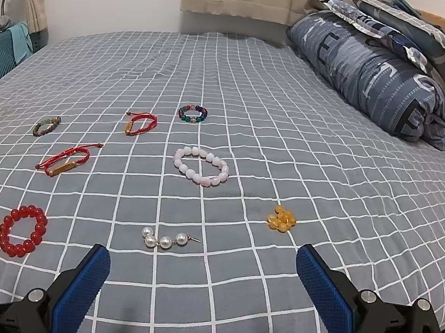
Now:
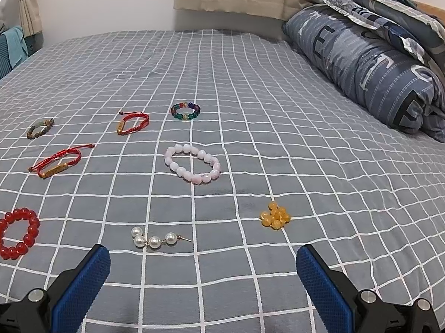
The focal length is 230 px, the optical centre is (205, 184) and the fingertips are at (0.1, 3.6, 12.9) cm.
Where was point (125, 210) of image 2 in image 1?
[134, 210]
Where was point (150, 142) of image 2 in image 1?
[159, 144]
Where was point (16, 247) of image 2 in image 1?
[22, 245]
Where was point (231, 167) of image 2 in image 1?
[239, 170]
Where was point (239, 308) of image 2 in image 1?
[247, 307]
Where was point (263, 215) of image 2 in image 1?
[270, 218]
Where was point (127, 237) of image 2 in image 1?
[137, 237]
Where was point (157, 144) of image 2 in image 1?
[165, 146]
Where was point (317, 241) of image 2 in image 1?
[321, 244]
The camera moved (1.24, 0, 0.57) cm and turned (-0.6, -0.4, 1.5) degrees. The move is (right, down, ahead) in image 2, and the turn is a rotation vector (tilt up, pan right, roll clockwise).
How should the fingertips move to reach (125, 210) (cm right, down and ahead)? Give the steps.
Match in image 1: (134, 210)
Lens distortion: too large to triangulate
Estimated depth: about 24.6 cm
Right of the camera: about -9.1 cm
Down from the camera: about 2.9 cm
Offset = (right, down, depth) - fingertips = (-9.1, 2.9, 24.6) - (0.1, 3.6, 12.9) = (-9.2, -0.7, 11.7) cm
Is that point where the fingertips would close? no
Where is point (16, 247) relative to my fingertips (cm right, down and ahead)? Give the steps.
Match in image 1: (22, 245)
Lens distortion: too large to triangulate
Estimated depth: about 18.5 cm
Right of the camera: about -21.3 cm
Down from the camera: about 7.2 cm
Offset = (right, down, depth) - fingertips = (-21.3, 7.2, 18.5) - (0.1, 3.6, 12.9) = (-21.4, 3.6, 5.6) cm
Is that point where the fingertips would close? no
